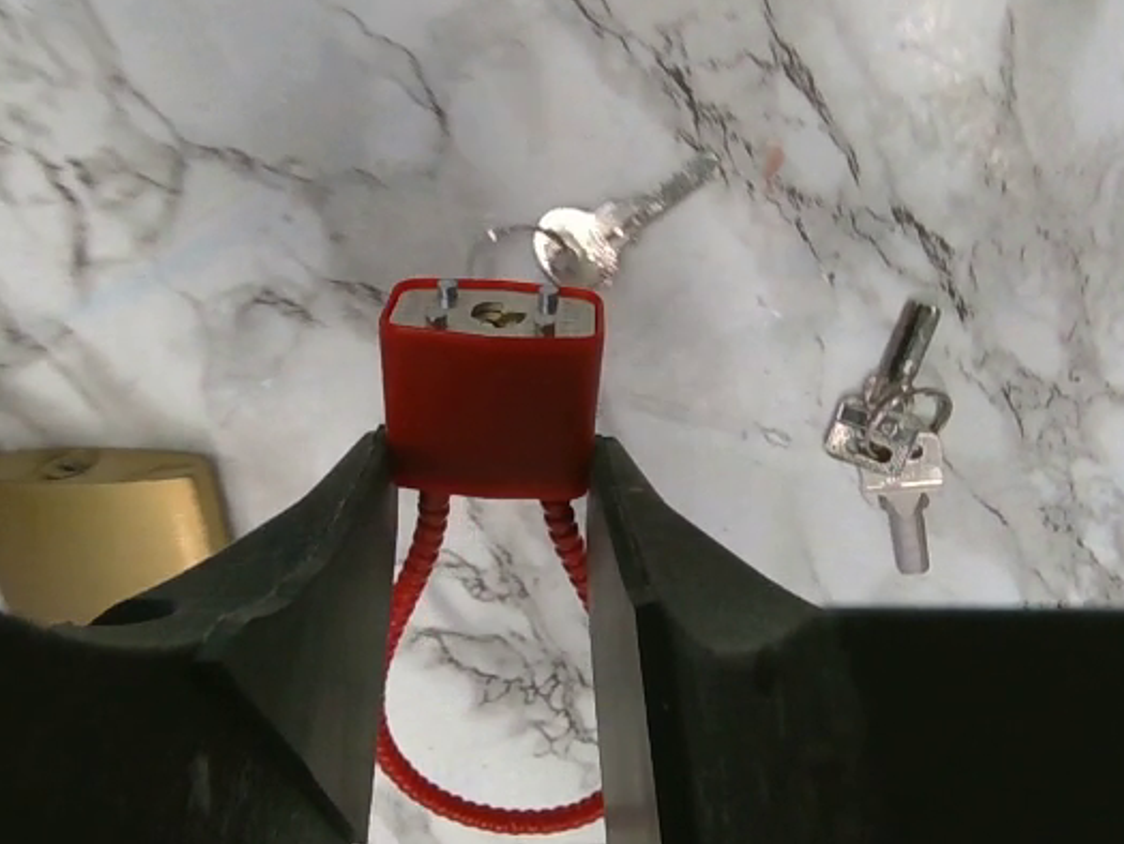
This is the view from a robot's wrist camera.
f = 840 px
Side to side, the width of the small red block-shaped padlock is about 3.2 cm.
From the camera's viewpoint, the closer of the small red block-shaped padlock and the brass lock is the small red block-shaped padlock.
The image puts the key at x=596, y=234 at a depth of 18.4 cm.
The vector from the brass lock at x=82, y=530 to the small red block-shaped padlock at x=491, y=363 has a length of 14.7 cm.
